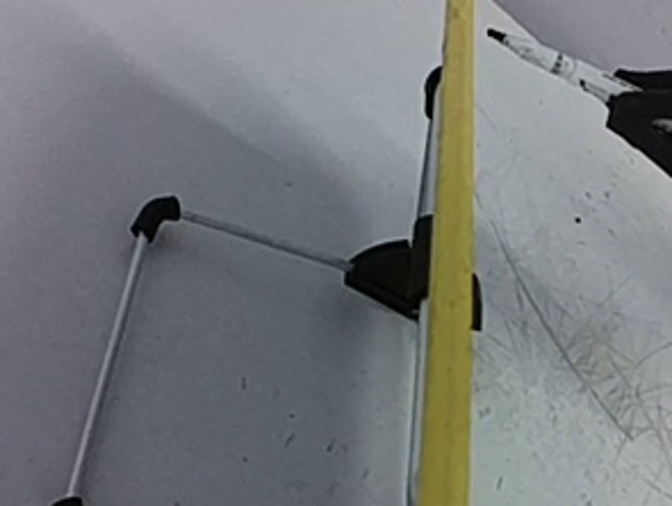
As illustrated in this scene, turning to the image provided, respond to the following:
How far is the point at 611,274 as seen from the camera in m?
0.497

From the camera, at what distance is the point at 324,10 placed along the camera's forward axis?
0.522 meters

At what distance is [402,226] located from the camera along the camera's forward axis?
0.423m

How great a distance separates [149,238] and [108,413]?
0.086 metres

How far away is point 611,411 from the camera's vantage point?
0.413m

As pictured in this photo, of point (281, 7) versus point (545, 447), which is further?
point (281, 7)

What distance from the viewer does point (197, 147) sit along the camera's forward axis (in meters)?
0.384

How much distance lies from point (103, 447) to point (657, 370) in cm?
34.7

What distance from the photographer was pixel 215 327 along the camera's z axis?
325 mm

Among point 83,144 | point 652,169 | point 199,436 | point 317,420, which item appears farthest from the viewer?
point 652,169

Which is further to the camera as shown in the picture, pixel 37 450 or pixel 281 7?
pixel 281 7

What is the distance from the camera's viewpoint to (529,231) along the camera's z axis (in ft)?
1.572

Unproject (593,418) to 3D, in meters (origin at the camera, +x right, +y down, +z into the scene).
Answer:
(0.141, 0.090, 0.403)

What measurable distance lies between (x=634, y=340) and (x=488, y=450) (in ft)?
0.549

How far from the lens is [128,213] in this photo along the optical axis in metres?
0.340

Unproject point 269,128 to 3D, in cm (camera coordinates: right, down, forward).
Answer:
(-3.6, -6.7, 41.9)

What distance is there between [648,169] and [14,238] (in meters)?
0.518
